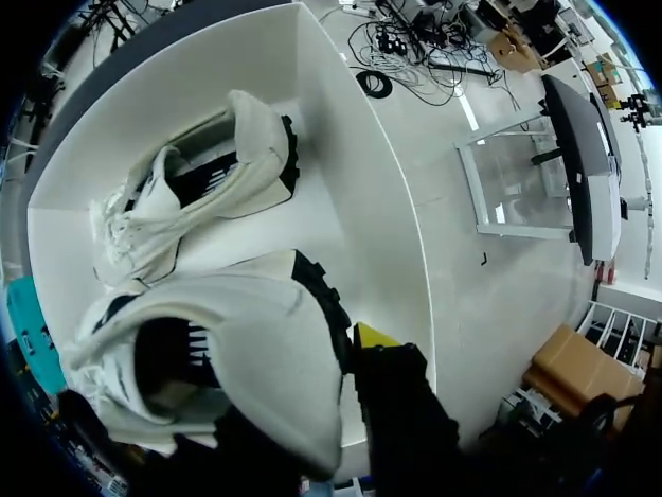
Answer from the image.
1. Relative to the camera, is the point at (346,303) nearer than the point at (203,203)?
no
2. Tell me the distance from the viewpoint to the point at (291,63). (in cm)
14.8 cm
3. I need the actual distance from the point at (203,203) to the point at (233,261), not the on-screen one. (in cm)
9.9 cm
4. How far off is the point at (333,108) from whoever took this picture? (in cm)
13.1 cm
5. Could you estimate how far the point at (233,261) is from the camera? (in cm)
22.3 cm
